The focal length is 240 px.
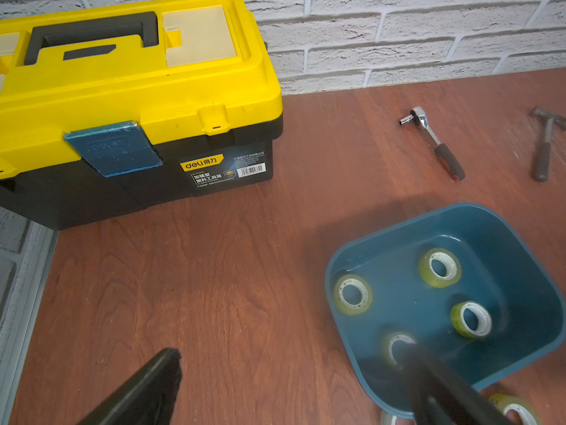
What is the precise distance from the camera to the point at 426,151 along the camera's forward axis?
42.2 cm

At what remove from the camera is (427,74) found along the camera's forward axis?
0.512 metres

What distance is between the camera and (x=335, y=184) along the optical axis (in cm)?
39.6

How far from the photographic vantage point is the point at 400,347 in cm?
27.9

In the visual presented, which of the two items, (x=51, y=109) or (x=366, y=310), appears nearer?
(x=51, y=109)

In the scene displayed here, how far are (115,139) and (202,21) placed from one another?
156mm

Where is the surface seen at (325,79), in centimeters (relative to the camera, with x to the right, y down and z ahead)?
(9.0, -25.4, 49.1)

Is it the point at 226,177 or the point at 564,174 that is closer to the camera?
the point at 226,177

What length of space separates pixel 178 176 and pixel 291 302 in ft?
0.714

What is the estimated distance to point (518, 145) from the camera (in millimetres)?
422

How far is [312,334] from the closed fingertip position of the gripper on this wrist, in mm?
226

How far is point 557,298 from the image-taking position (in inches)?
9.38

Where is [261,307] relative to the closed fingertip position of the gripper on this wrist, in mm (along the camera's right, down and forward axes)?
(-33, 66, 220)

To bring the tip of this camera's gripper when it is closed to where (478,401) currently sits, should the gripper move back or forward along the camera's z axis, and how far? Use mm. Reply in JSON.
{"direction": "back", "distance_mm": 28}

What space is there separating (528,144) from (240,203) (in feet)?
1.754

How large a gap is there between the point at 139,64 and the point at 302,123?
0.280 metres

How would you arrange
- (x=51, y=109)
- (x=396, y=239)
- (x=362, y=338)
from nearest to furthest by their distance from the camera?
1. (x=51, y=109)
2. (x=362, y=338)
3. (x=396, y=239)

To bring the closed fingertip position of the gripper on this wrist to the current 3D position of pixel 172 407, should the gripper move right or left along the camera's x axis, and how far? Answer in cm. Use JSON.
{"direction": "left", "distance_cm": 4.3}

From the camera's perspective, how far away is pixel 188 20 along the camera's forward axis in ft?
0.917

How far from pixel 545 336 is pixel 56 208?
1.930 ft

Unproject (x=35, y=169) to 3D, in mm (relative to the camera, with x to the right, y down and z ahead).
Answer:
(-250, -41, 255)

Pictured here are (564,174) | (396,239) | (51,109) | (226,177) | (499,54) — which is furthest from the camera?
(499,54)

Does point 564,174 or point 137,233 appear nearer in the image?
point 137,233

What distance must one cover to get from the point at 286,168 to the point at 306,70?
0.673ft

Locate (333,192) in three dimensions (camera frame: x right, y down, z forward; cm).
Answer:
(8.4, -3.0, 38.8)

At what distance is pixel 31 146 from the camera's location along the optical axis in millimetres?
234

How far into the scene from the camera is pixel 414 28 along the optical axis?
43.4 centimetres
